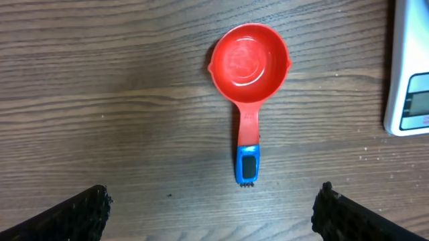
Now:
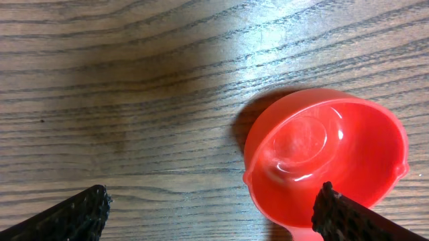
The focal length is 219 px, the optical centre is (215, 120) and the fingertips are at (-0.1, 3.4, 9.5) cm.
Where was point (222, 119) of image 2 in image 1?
[200, 51]
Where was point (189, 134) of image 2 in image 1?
[181, 61]
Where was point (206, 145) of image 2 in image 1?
[191, 67]
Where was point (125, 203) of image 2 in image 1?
[144, 107]
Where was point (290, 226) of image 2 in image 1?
[238, 101]
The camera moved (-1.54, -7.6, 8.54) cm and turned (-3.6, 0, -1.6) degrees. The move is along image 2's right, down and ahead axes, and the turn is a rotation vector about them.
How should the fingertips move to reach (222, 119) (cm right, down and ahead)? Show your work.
Match in image 1: (200, 51)
Lens distortion: small
Without the rotation = (200, 51) rotated by (3.6, 0, 1.6) degrees = (202, 35)
Disparity in y = 35 - 119 = -84 px
Pixels from centre = 35 - 120 = -85 px
Depth = (focal length * move down - pixels from centre * move ahead) / disparity = (219 * (-7.6) - (-85) * 8.54) / (-84) = (-1664.4 - (-725.9)) / (-84) = -938.5 / (-84) = 11.2 cm
Right of the camera = (x - centre x) * depth / focal length = (222 - 215) * 11.2 / 219 = 0.4 cm
Down from the camera = (y - centre y) * depth / focal length = (119 - 120) * 11.2 / 219 = -0.1 cm
Offset = (right, down, depth) - fingertips = (0.4, -0.1, 11.2) - (-0.1, 3.4, 9.5) = (0.5, -3.5, 1.7) cm
Would closing now pinch that exact spot? no
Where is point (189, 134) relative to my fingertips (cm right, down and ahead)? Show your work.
Match in image 1: (181, 61)
Lens distortion: small
Without the rotation = (181, 61) rotated by (3.6, 0, 1.6) degrees = (182, 45)
Disparity in y = 45 - 134 = -89 px
Pixels from centre = 45 - 120 = -75 px
Depth = (focal length * move down - pixels from centre * move ahead) / disparity = (219 * (-7.6) - (-75) * 8.54) / (-89) = (-1664.4 - (-640.5)) / (-89) = -1023.9 / (-89) = 11.5 cm
Right of the camera = (x - centre x) * depth / focal length = (189 - 215) * 11.5 / 219 = -1.4 cm
Down from the camera = (y - centre y) * depth / focal length = (134 - 120) * 11.5 / 219 = 0.7 cm
Offset = (right, down, depth) - fingertips = (-1.4, 0.7, 11.5) - (-0.1, 3.4, 9.5) = (-1.3, -2.7, 2.0) cm
Would closing now pinch that exact spot? no
